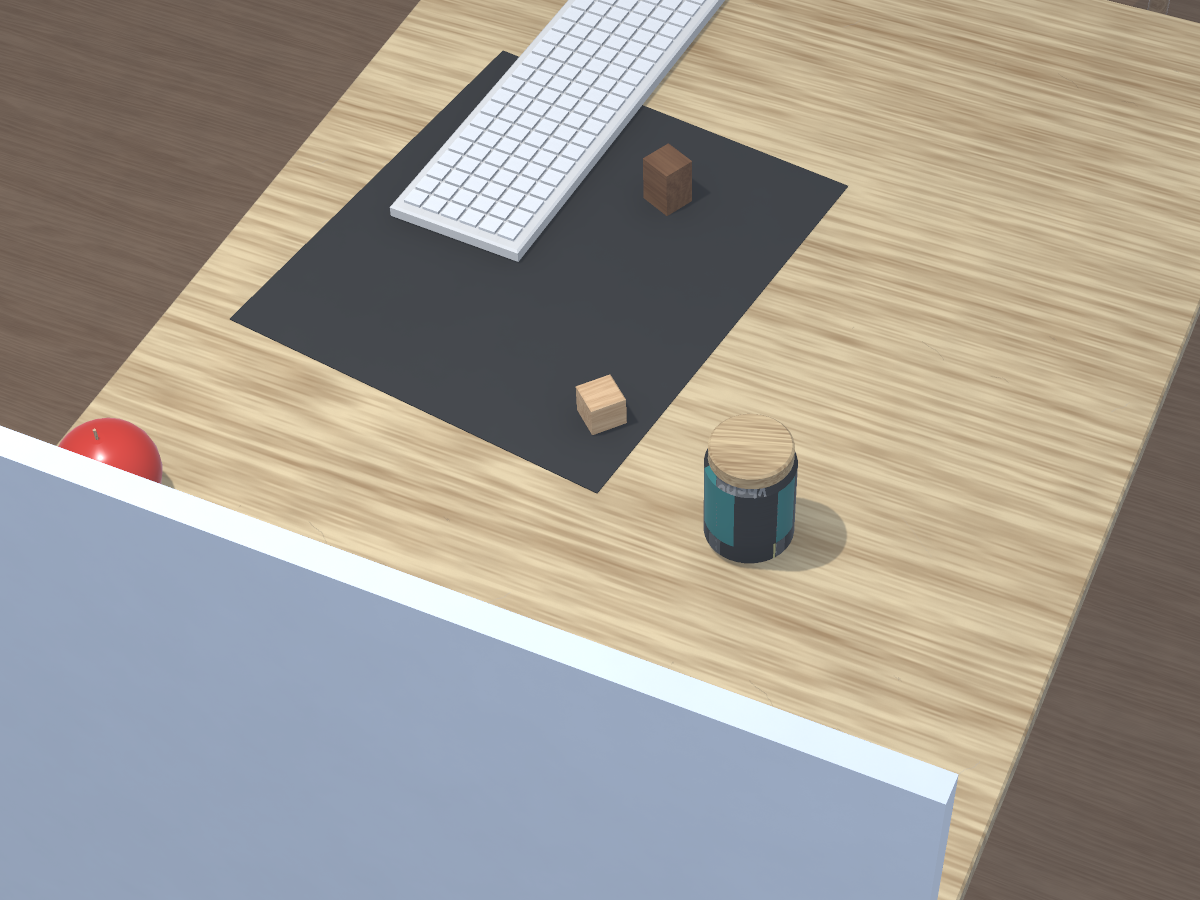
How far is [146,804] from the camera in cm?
159.7

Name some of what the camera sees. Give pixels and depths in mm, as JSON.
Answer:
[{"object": "block", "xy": [667, 179], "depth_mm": 1898}, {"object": "keyboard", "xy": [549, 121], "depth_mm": 1992}]

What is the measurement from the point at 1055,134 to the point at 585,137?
0.425m

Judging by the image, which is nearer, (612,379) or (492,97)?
(612,379)

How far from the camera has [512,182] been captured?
6.377 ft

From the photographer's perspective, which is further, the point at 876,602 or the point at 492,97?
the point at 492,97

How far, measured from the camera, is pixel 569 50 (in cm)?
205.6

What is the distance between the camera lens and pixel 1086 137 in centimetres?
198.1

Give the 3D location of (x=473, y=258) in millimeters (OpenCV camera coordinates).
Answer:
(-110, -166, 1903)

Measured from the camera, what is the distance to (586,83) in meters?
2.024

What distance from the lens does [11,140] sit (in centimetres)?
304.1

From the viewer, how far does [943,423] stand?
5.787 ft

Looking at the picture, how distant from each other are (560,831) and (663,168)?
73.8cm

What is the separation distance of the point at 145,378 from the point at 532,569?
0.387 meters

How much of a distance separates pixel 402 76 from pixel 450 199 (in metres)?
0.197

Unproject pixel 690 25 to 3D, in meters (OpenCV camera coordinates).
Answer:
(0.086, -0.402, 2.079)

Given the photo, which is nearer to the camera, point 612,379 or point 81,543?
point 81,543

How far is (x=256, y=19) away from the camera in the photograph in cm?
319.8
